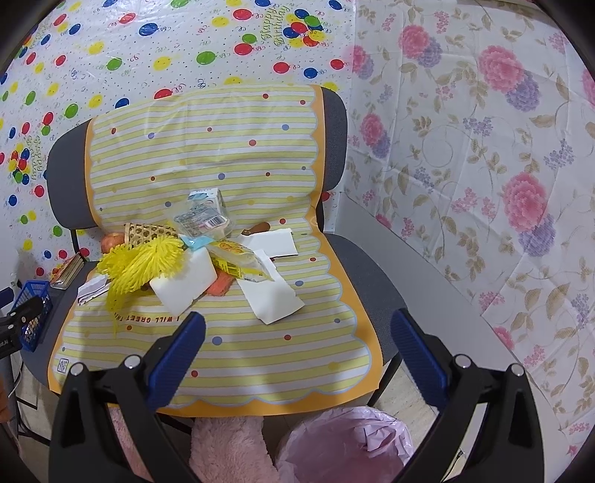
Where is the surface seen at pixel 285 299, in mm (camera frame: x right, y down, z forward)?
(-18, 78, 364)

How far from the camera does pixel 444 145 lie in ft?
1.321

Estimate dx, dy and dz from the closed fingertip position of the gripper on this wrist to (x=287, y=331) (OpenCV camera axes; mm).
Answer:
(-15, 80, 186)

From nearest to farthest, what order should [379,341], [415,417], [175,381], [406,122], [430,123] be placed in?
[175,381] → [379,341] → [430,123] → [406,122] → [415,417]

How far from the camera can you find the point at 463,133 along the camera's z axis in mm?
346

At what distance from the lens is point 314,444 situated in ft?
1.219

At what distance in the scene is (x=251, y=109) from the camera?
0.409m

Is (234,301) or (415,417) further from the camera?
(415,417)

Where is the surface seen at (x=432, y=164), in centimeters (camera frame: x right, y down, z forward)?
(32.6, -20.9, 45.5)

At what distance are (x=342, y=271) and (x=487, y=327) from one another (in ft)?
1.265

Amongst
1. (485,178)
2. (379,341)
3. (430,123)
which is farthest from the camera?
(430,123)

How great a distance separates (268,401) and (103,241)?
0.500 m

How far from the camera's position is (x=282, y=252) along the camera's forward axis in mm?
464

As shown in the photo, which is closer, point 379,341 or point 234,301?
point 379,341

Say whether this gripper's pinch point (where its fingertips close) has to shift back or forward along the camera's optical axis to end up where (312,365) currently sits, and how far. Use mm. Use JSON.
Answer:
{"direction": "forward", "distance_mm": 145}

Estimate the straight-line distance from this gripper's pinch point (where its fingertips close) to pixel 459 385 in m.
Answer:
0.094

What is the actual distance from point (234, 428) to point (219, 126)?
558mm

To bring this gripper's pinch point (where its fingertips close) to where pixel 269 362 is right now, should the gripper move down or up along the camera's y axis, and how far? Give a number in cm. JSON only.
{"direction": "down", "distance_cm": 11.0}

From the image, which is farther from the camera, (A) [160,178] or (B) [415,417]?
(B) [415,417]

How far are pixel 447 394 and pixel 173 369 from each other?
103mm

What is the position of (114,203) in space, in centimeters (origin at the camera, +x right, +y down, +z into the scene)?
(-42.2, -10.9, 39.6)

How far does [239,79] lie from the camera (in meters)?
0.489

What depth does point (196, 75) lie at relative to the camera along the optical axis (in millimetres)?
434

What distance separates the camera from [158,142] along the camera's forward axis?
14.50 inches

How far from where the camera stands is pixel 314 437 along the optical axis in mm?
376

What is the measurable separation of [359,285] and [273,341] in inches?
7.06

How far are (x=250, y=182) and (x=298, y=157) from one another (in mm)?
116
